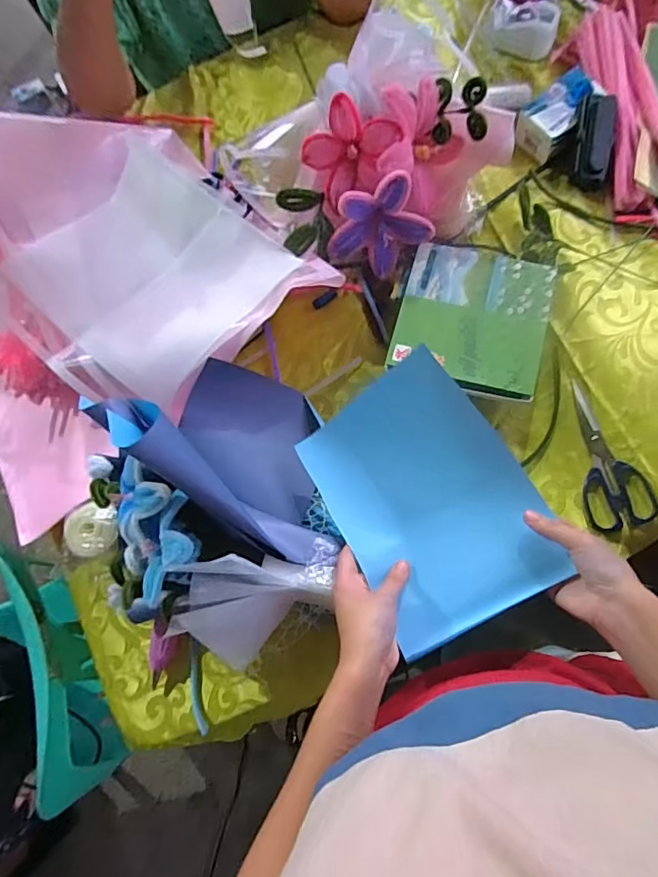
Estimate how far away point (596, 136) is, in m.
0.640
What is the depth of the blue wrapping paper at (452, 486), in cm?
47.9
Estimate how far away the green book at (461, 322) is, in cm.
58.7
